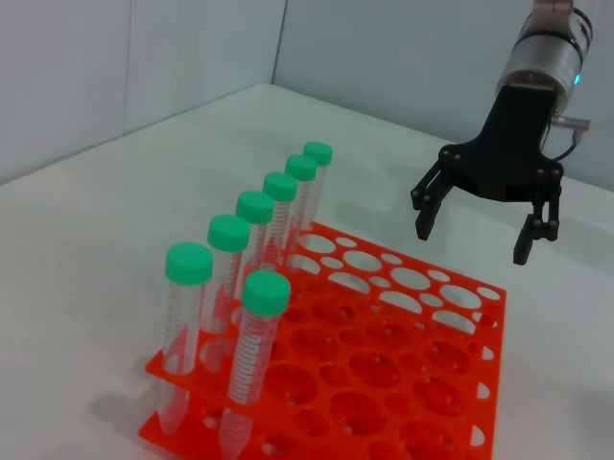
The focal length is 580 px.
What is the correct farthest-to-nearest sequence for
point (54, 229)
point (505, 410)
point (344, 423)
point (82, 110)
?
point (82, 110) → point (54, 229) → point (505, 410) → point (344, 423)

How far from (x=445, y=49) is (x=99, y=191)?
22.24 inches

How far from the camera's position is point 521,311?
51.1 cm

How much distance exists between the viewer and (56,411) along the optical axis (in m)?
0.318

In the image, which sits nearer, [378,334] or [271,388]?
[271,388]

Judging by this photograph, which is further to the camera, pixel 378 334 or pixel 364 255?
pixel 364 255

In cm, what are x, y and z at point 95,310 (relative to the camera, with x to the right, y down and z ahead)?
(-13.7, 5.3, 39.4)

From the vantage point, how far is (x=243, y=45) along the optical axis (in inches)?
33.07

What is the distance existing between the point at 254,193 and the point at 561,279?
15.12 inches

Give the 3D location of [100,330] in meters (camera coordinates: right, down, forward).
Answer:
(-0.129, 0.063, 0.379)

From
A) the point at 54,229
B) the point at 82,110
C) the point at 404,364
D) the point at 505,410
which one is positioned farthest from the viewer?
the point at 82,110

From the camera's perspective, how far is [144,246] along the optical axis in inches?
18.63

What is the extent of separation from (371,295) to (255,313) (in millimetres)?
149

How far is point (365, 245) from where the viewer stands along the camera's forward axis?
443 millimetres

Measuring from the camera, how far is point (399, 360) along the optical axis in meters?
0.337

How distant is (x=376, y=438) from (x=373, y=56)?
0.729m

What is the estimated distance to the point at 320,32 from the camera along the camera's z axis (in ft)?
3.012

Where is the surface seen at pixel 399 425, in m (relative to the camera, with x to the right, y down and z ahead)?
(0.049, 0.096, 0.291)

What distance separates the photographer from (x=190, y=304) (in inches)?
10.52

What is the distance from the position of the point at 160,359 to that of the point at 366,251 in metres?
0.194

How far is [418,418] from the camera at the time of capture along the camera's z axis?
29.7cm

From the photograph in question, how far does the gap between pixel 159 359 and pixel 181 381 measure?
1.7 centimetres
